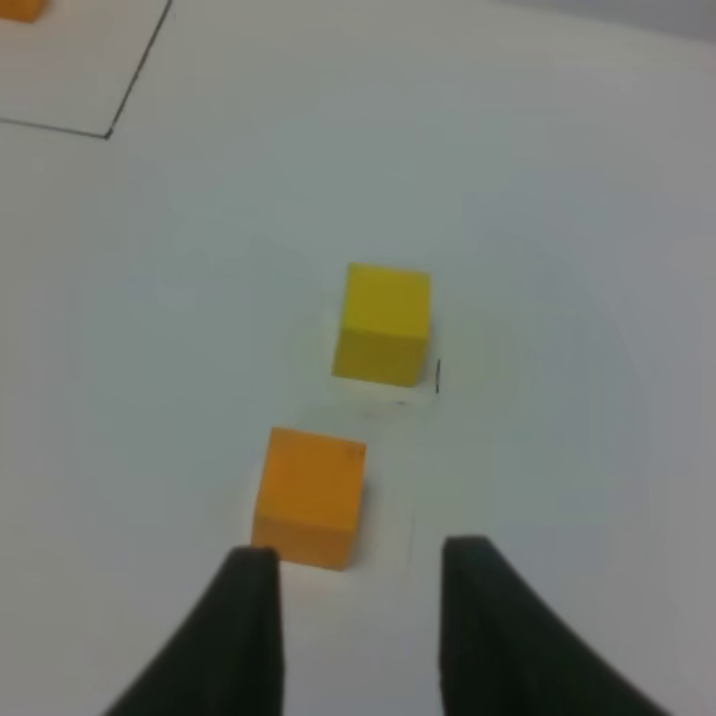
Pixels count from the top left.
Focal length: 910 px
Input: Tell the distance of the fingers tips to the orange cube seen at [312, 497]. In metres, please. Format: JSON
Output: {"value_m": 0.235}
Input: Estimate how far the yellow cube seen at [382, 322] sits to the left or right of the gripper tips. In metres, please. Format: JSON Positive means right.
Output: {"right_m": 0.033}
